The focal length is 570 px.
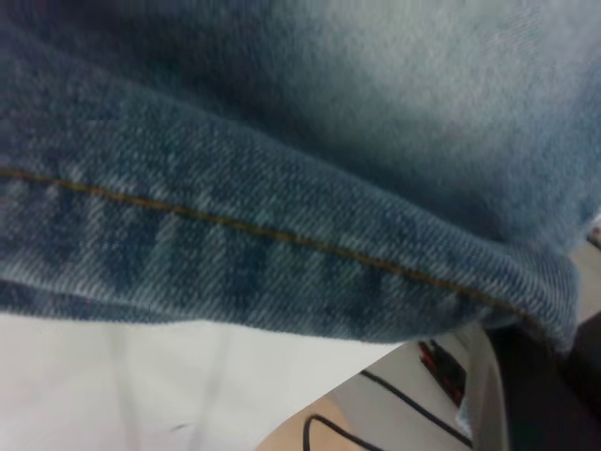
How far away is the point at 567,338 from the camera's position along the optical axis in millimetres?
105

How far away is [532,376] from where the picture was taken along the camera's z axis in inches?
3.93

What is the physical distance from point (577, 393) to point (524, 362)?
11 millimetres

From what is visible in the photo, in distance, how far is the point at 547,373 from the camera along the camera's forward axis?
0.10 metres

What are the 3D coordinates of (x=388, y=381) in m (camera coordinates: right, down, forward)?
(0.091, 0.163, 0.636)

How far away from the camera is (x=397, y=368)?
2.115ft

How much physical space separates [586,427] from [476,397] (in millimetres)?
31

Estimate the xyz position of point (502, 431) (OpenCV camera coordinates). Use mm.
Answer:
(28, 29, 84)

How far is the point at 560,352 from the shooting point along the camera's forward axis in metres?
0.10

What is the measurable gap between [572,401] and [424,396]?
559mm

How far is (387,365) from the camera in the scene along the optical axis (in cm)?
64.7

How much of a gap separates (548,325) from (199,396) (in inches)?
6.27

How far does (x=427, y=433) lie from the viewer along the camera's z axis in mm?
605

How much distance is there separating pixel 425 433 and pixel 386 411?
1.79 inches

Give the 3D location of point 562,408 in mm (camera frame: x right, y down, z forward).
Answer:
(40, 27, 90)

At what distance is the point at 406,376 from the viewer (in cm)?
63.9

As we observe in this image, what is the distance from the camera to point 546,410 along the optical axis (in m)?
0.09
